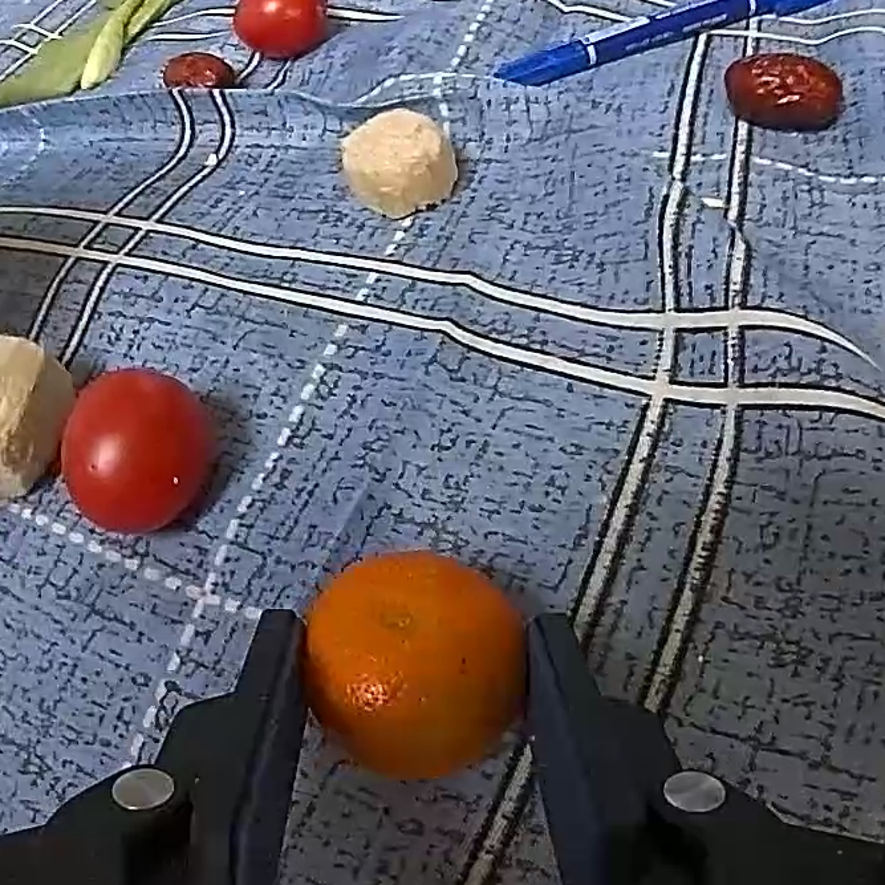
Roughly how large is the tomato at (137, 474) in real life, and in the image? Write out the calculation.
Real size ~ 3.1 cm
Edge pixels: (137, 369), (137, 532)
Size in pixels = 532 - 369 = 163 px
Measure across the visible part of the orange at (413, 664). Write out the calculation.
Real size ~ 3.2 cm
Edge pixels: (413, 552), (413, 776)
Size in pixels = 776 - 552 = 224 px
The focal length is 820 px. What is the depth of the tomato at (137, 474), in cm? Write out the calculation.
Distance from the camera = focal length * real size / size in pixels = 820 * 3.1 / 163 = 15.6 cm
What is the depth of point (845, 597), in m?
0.115
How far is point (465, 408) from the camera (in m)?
0.159
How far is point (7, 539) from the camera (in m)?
0.166
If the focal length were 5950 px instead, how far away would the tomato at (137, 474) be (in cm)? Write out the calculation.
Distance from the camera = focal length * real size / size in pixels = 5950 * 3.1 / 163 = 113.2 cm
